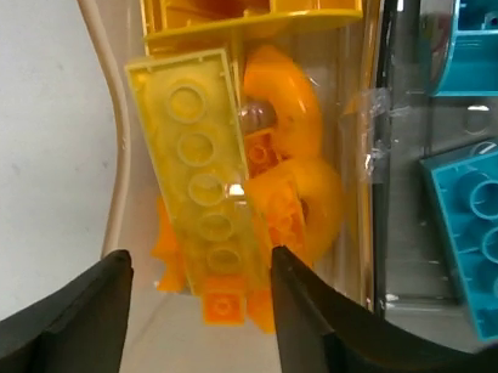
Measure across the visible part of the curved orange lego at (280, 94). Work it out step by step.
True size ≈ 3.8 cm
Endpoints: (256, 50), (314, 156)
Size in pixels = √((314 − 256)² + (156 − 50)²) = 121 px
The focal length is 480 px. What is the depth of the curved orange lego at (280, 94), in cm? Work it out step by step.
Distance = focal length × true size ÷ size in pixels = 480 × 3.8 ÷ 121 = 15.1 cm
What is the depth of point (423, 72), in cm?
16.0
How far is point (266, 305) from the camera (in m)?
0.15
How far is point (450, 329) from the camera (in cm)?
19.0
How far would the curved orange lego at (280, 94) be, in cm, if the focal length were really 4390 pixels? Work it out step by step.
Distance = focal length × true size ÷ size in pixels = 4390 × 3.8 ÷ 121 = 137.9 cm
